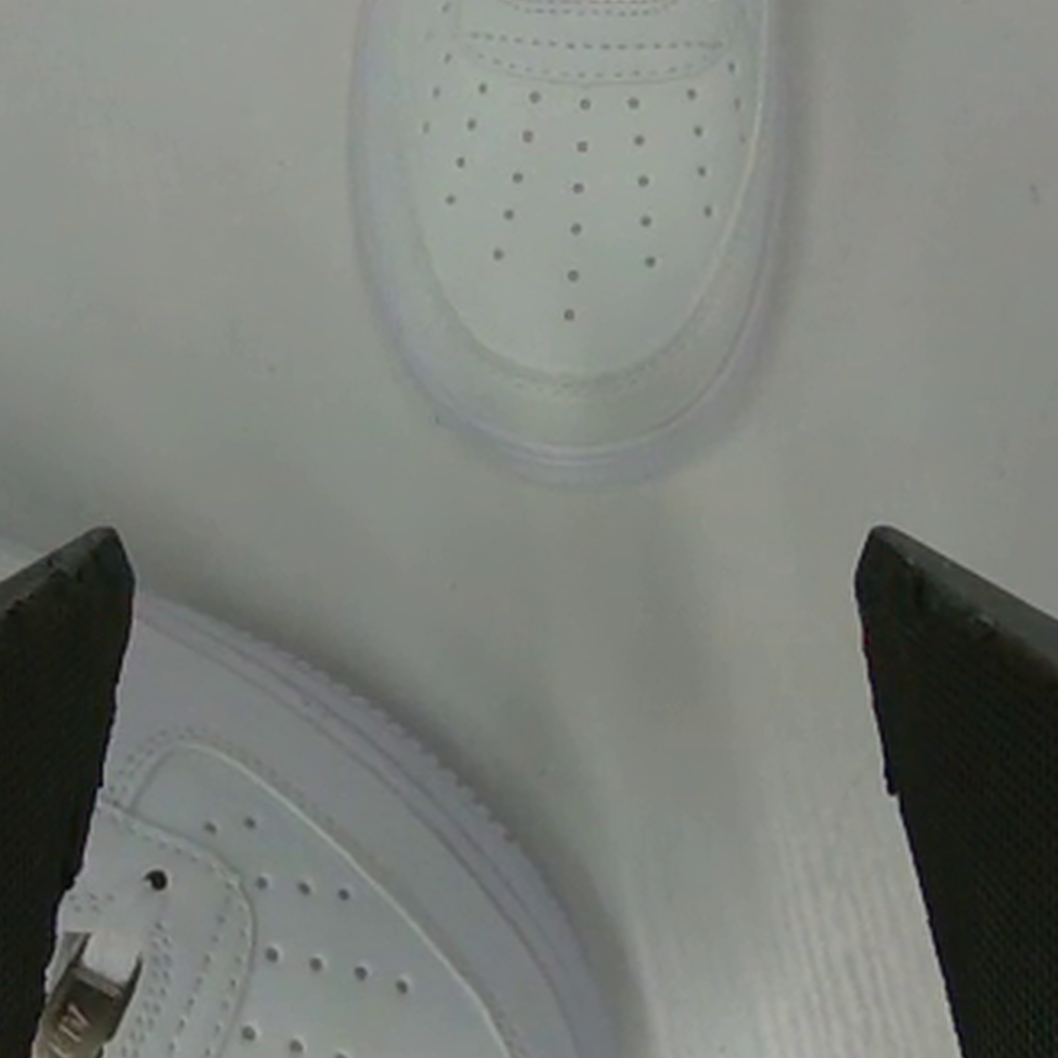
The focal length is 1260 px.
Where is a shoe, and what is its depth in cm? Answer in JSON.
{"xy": [562, 82], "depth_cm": 23.7}
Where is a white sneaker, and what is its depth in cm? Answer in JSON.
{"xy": [362, 985], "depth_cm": 19.9}
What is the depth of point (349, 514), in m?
0.28
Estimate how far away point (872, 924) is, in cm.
24.6
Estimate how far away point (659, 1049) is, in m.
0.24
